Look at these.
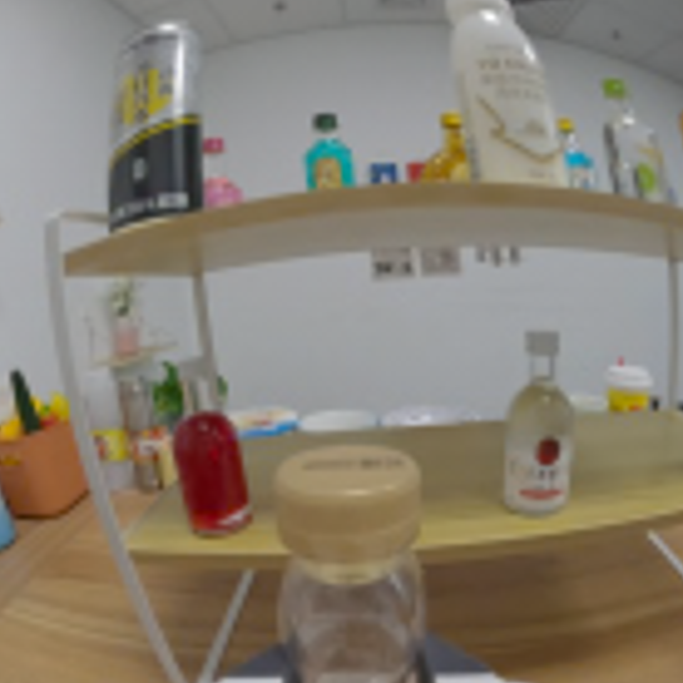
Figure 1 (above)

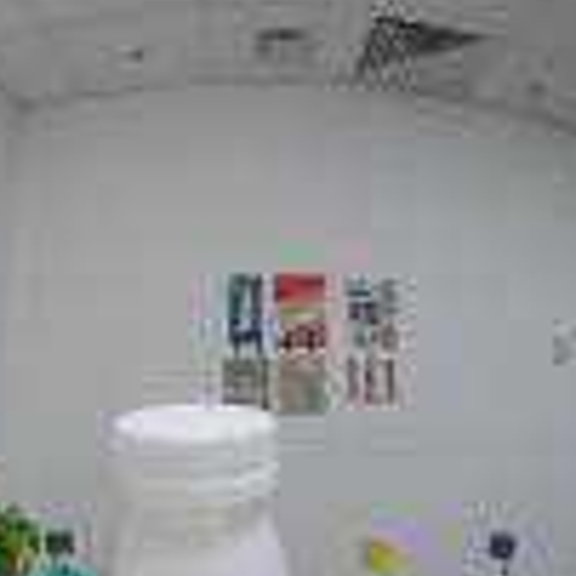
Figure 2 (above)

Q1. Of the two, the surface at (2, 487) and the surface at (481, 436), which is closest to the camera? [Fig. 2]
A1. the surface at (2, 487)

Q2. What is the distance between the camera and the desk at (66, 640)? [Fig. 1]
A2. ~28.7 centimetres

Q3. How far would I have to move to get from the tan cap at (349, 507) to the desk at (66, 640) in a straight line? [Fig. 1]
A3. ~43.1 centimetres

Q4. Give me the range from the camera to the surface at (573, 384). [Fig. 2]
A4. ~208.0 centimetres

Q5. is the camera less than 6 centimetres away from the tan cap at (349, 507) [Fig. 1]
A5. no

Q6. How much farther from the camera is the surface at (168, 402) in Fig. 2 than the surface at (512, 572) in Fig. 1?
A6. 153.4 centimetres

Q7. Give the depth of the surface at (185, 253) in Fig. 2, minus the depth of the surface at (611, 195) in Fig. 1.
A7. 185.1 centimetres

